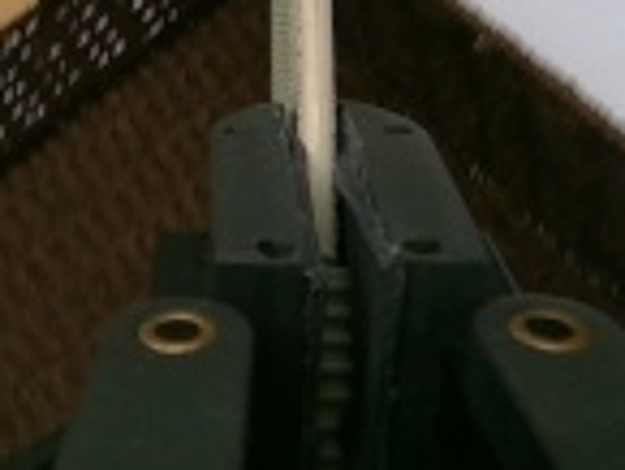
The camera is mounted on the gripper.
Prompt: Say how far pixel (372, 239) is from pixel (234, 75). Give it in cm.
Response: about 35.7cm

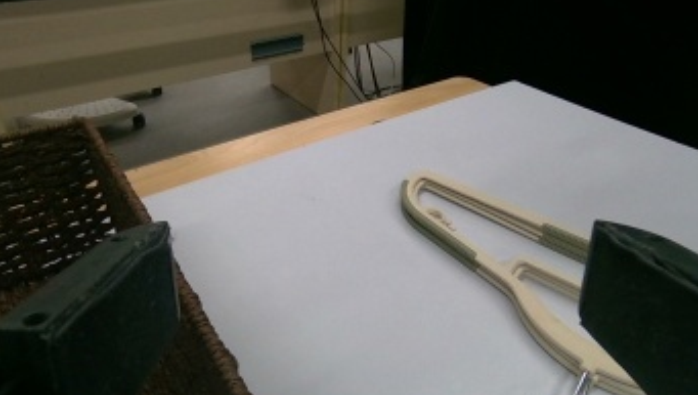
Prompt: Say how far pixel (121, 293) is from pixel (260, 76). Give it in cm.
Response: about 233.0cm

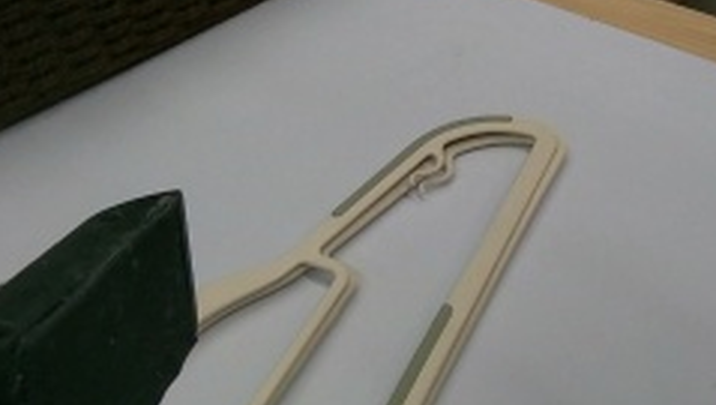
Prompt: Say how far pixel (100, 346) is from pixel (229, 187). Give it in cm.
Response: about 29.2cm

